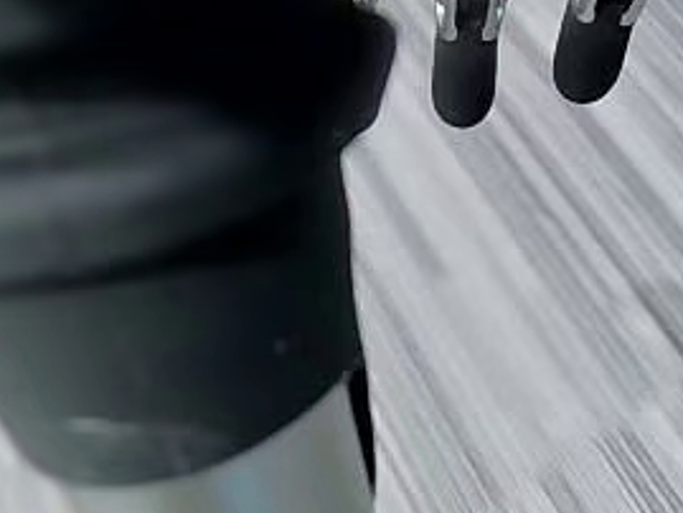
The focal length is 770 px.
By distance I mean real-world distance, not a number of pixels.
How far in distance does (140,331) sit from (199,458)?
1.5cm

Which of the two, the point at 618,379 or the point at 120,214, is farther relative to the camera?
the point at 618,379

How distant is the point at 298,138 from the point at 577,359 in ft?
2.03

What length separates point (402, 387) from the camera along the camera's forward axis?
716mm

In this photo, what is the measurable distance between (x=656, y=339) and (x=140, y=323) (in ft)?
2.04

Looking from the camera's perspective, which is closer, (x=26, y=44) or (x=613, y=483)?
(x=26, y=44)

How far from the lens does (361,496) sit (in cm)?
8.5

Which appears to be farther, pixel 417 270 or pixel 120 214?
pixel 417 270

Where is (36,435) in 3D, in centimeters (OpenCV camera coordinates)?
(-2.7, 1.6, 7.1)

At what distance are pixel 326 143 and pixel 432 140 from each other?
2.357 ft

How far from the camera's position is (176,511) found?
0.242 ft

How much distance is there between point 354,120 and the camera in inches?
2.46

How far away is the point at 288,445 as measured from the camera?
7.4 centimetres

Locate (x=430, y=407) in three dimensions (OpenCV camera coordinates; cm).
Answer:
(8.1, 13.7, 69.5)

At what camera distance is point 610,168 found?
2.157 feet

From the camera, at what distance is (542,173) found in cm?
69.3

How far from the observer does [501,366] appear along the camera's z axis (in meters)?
0.67

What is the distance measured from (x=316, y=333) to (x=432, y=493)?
640 mm

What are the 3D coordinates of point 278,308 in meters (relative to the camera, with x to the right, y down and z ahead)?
(-0.005, 0.004, 0.067)

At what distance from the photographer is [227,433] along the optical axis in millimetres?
71
